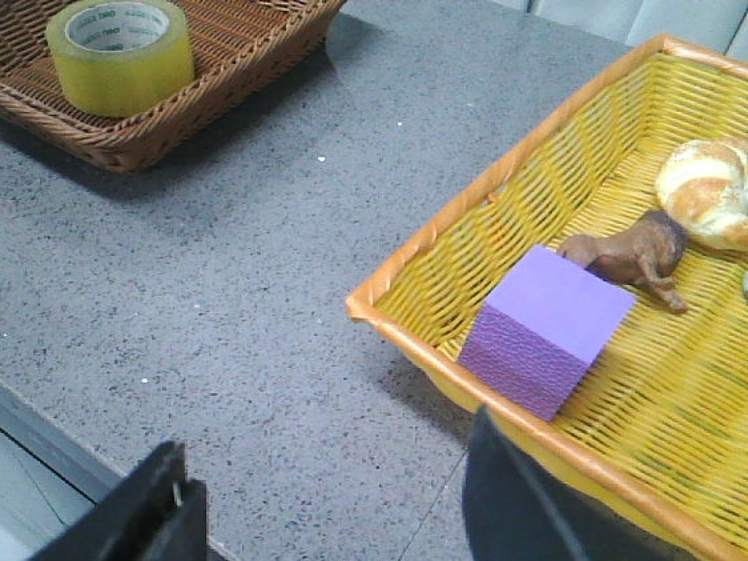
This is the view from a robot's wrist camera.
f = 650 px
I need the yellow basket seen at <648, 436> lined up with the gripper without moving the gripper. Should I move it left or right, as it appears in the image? left
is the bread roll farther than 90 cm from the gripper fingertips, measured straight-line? no
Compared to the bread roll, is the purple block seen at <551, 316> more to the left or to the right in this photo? left
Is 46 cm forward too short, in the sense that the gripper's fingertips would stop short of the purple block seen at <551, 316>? no
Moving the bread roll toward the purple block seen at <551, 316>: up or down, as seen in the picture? down
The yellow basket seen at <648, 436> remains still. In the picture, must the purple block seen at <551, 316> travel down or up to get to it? down
